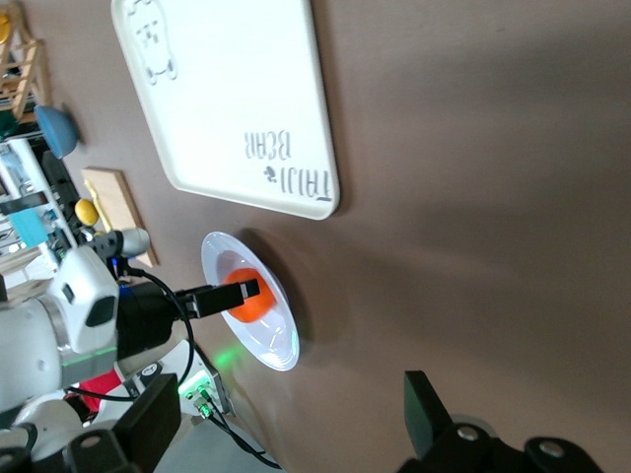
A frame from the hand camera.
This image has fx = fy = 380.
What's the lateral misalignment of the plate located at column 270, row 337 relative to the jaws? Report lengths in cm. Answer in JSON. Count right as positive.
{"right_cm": -5.5}
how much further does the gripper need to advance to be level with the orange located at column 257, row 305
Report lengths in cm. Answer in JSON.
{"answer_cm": 33.3}
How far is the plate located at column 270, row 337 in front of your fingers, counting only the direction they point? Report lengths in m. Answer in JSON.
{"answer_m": 0.386}
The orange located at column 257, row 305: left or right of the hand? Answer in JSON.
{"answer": "left"}
